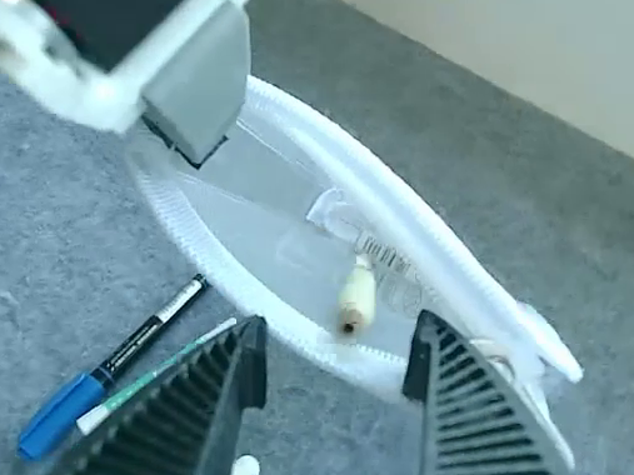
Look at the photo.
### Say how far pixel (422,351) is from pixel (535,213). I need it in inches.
12

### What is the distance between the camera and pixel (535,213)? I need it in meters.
0.38

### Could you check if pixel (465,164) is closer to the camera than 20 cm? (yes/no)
No

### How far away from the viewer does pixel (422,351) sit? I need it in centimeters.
12

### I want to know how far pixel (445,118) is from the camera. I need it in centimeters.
44

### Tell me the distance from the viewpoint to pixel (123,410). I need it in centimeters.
9

